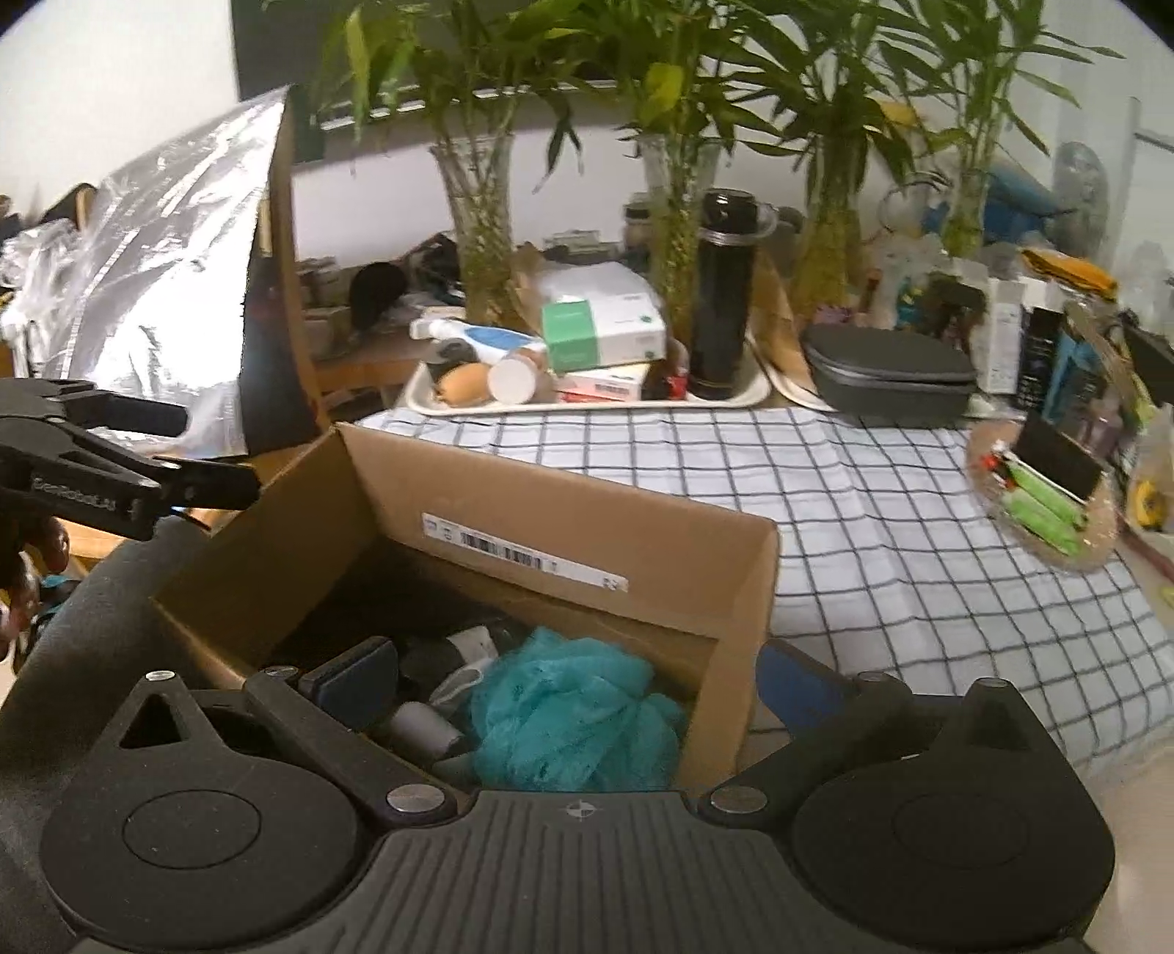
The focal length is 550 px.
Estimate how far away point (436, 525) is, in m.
0.323
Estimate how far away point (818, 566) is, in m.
0.430
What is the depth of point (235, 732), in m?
0.069
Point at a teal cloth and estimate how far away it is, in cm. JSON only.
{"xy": [564, 717], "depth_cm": 23.4}
